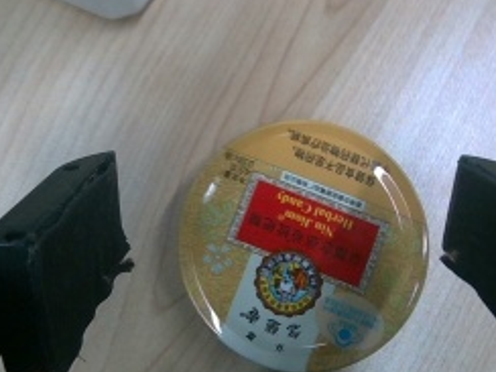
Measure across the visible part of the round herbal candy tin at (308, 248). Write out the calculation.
Physical span ≈ 6.7 cm
Edges: (179, 248), (425, 248)
Apparent span = 425 - 179 = 246 px
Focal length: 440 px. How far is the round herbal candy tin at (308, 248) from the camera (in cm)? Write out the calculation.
Depth = focal length * physical span / apparent span = 440 * 6.7 / 246 = 12.0 cm
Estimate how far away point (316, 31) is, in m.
0.153
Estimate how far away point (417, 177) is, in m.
0.147
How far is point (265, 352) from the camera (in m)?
0.117
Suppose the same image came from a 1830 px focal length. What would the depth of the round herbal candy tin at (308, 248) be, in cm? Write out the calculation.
Depth = focal length * physical span / apparent span = 1830 * 6.7 / 246 = 49.8 cm
